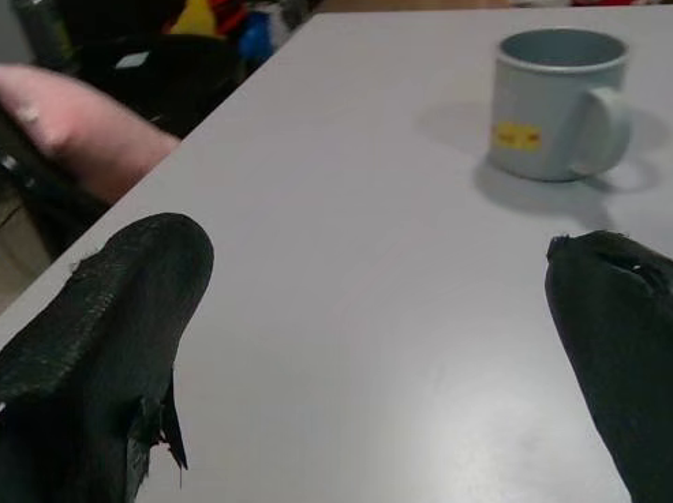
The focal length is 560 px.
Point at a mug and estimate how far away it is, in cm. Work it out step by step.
Location: (561, 113)
Endpoints: (494, 99), (626, 109)
Size in pixels = √((626 − 494)² + (109 − 99)²) = 132 px
Physical size ≈ 7.8 cm
Depth = focal length × physical size / size in pixels = 560 × 7.8 / 132 = 33.1 cm
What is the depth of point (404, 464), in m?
0.22
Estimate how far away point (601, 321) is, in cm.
8.4
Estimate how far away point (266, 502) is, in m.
0.21
